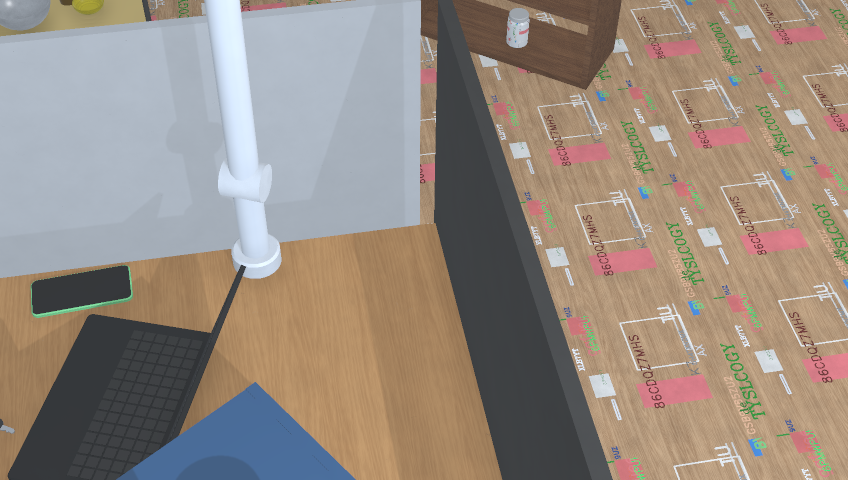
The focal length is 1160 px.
Along the viewing direction, how far away is the spot at pixel 595,307 (meters)?
2.71 m
Estimate the distance from the camera to the laptop at 117,398. (Unit: meters)
1.71 m
how far past the spot at pixel 173,373 is the spot at pixel 681,404, depth-wise
(Unit: meters)
0.79 m
depth from camera for the phone at 81,291
(Unit: meters)
1.86 m
Based on this photo, what's the distance between the phone at 81,291 and the spot at pixel 681,404 (meters)?
1.33 m
From where the camera stands, is the spot at pixel 253,4 or the spot at pixel 483,188 closer?
The spot at pixel 483,188
In this picture, how far from the camera is the spot at pixel 64,439 (meters)?
1.66 m
is the camera less than 4.2 m away from the spot at pixel 231,383
Yes
